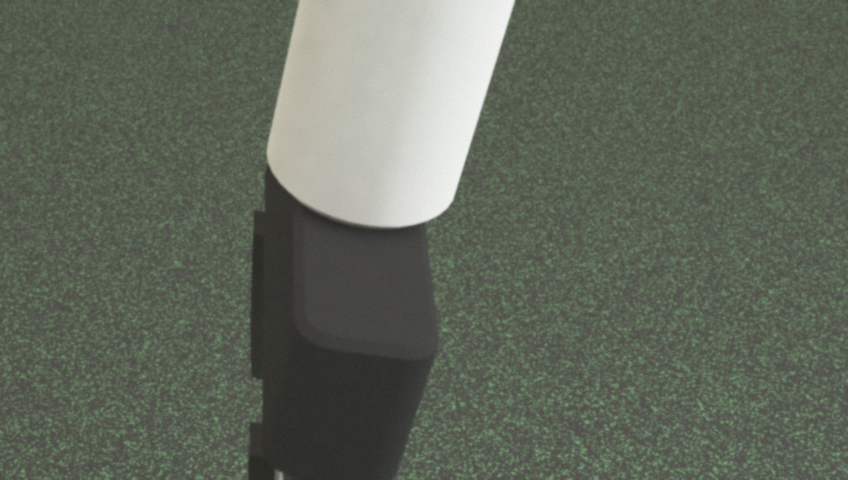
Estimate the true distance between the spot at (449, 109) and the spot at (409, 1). approximately 2.8 centimetres
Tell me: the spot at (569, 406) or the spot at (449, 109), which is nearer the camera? the spot at (449, 109)
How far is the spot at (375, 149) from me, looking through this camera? approximately 33.0 centimetres
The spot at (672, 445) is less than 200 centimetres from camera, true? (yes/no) yes
